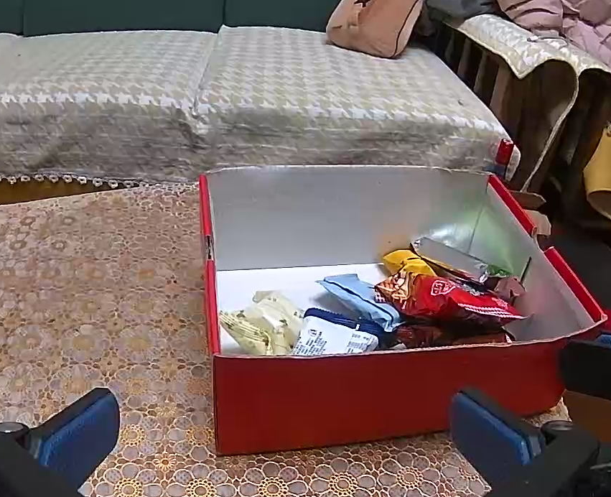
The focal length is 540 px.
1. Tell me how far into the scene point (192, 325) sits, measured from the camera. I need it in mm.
462 millimeters
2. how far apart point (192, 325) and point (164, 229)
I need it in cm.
14.9 centimeters
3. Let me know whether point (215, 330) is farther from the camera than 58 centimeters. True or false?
false
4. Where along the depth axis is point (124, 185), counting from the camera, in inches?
43.7 inches
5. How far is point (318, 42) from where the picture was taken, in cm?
140.9 centimeters
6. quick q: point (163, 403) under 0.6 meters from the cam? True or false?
true
